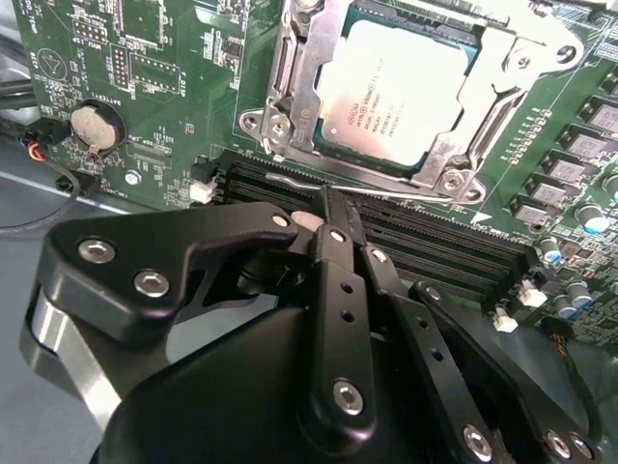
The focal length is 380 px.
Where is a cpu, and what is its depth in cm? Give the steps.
Position in the image: (401, 87)
Endpoints: (322, 69), (457, 117)
Size in the image = sqrt((457 - 322)^2 + (117 - 69)^2) = 143 px
Real size ≈ 4.9 cm
Depth = focal length * real size / size in the image = 380 * 4.9 / 143 = 13.0 cm
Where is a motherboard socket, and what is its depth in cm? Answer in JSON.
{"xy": [291, 92], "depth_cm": 13.7}
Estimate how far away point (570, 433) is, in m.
0.082
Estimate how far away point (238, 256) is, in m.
0.104
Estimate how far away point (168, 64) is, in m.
0.146
